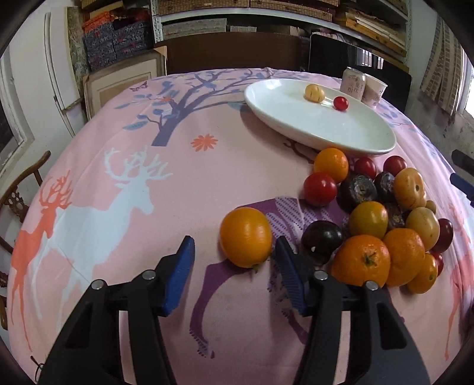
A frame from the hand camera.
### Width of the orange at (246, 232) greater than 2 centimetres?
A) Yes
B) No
A) Yes

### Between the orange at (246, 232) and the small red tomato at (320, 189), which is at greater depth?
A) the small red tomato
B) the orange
A) the small red tomato

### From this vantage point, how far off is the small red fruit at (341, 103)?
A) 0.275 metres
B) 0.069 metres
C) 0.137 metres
A) 0.275 metres

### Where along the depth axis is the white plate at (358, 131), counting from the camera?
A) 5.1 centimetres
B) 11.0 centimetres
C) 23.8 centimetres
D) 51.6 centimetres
C) 23.8 centimetres

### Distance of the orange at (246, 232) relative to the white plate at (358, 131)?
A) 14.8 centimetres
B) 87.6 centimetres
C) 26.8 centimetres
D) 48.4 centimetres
C) 26.8 centimetres

